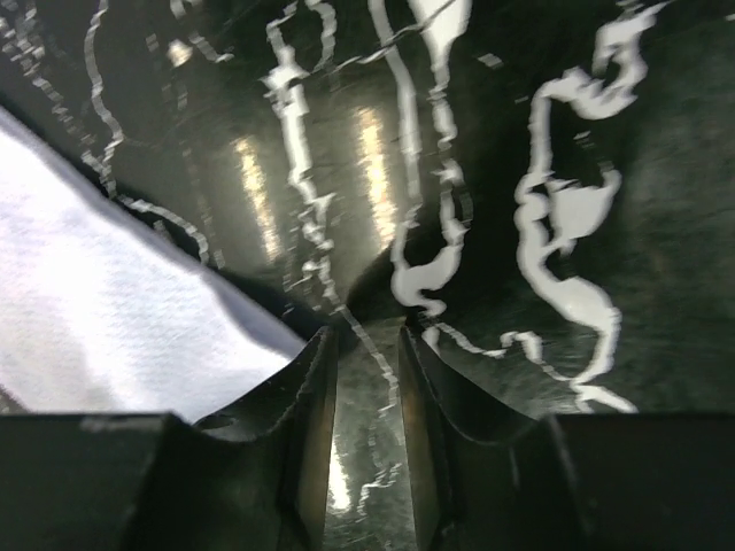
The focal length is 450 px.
The surface at (245, 372) further away than the surface at (708, 389)? Reply YES or NO.
YES

Work out how far the white towel @ (102, 311) is from the camera's viewpoint. Measure in cm.
Approx. 18.1 cm

Pick the farther one: the surface at (57, 342) or the surface at (125, 264).
The surface at (57, 342)

